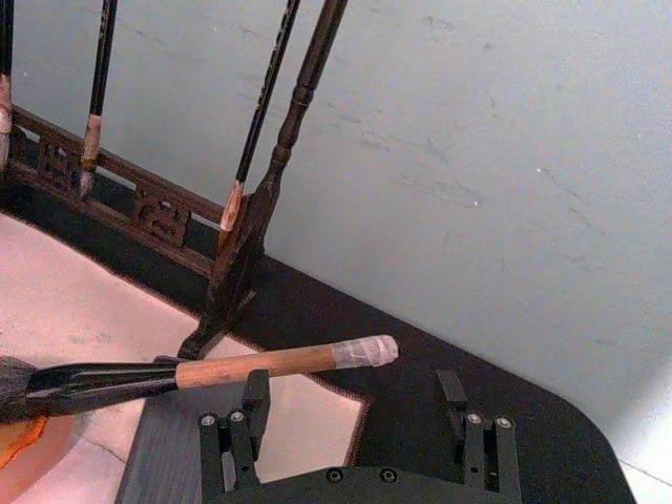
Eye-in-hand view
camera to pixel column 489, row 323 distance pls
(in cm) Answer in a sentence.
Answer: It's 45.0 centimetres away.
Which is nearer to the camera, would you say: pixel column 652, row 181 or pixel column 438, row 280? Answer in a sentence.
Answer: Pixel column 652, row 181 is closer to the camera.
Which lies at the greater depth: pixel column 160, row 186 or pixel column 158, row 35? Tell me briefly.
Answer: Farther: pixel column 158, row 35
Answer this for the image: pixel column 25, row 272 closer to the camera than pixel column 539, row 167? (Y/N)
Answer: Y
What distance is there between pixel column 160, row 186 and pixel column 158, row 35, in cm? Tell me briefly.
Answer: ~23.1 centimetres
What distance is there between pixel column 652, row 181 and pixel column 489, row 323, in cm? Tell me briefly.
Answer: roughly 20.0 centimetres
